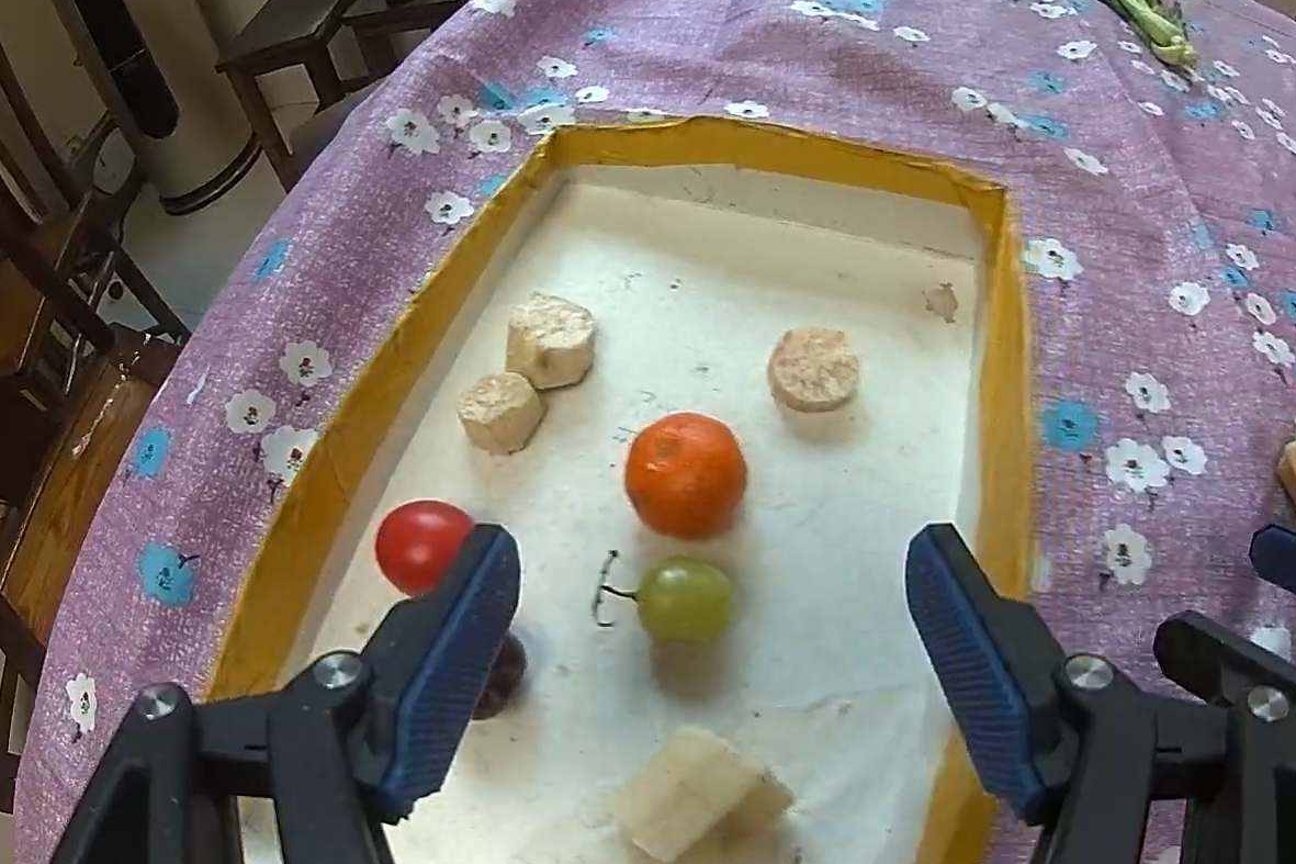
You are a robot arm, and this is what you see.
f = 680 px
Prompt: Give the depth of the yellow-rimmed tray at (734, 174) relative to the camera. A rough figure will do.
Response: about 26 centimetres

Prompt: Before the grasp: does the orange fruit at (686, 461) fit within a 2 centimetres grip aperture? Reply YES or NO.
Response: NO

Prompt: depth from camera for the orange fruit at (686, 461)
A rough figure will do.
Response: about 18 centimetres

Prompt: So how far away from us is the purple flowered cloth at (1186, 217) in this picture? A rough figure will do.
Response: about 26 centimetres

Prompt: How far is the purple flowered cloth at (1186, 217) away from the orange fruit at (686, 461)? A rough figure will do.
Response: about 26 centimetres

